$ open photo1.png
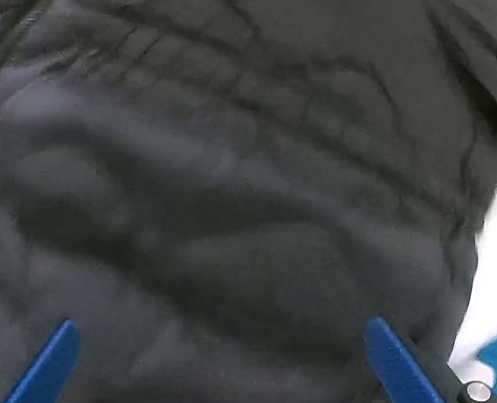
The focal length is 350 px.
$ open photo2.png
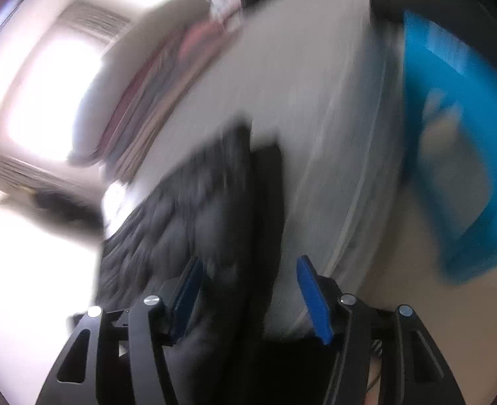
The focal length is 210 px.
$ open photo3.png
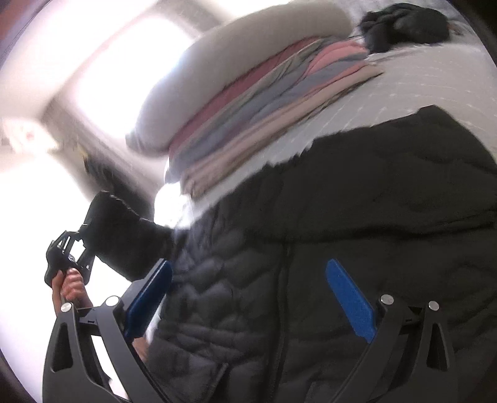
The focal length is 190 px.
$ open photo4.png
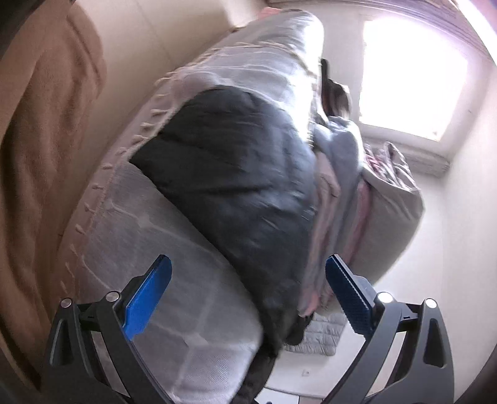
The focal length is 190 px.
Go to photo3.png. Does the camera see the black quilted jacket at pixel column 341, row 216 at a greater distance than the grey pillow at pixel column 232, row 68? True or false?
False
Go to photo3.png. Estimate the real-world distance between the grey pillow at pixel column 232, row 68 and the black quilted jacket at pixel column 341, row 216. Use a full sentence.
The estimated distance from the black quilted jacket at pixel column 341, row 216 to the grey pillow at pixel column 232, row 68 is 533 millimetres.
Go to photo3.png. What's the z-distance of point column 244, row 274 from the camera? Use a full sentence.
Along the camera's viewing axis, point column 244, row 274 is 265 millimetres out.
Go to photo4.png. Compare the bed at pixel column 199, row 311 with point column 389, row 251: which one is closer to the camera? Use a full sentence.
Of the bed at pixel column 199, row 311 and point column 389, row 251, the one in front from the camera's view is the bed at pixel column 199, row 311.
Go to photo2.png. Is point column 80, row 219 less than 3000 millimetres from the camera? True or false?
True
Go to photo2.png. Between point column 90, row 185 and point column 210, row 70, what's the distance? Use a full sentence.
A string stretched from point column 90, row 185 to point column 210, row 70 would measure 2202 millimetres.
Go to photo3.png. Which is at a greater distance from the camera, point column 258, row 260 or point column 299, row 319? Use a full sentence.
Of the pair point column 258, row 260 and point column 299, row 319, the one farther out is point column 258, row 260.
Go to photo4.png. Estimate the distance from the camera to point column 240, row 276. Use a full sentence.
The z-distance from the camera to point column 240, row 276 is 133 millimetres.
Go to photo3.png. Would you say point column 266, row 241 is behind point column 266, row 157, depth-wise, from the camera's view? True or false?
False
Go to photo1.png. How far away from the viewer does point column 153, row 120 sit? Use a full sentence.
The image puts point column 153, row 120 at a depth of 165 millimetres.
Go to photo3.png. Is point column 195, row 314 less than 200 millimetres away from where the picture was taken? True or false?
False
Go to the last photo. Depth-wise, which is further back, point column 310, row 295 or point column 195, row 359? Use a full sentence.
Between point column 195, row 359 and point column 310, row 295, the one that lies farther from the camera is point column 310, row 295.
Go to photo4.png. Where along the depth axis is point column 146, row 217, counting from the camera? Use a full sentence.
The camera sees point column 146, row 217 at a depth of 142 millimetres.
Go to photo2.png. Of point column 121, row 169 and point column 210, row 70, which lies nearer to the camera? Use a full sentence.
Looking at point column 121, row 169 and point column 210, row 70, what sits nearer the lens is point column 210, row 70.
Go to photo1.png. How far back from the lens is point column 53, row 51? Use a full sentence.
The camera's distance to point column 53, row 51 comes out to 163 millimetres.
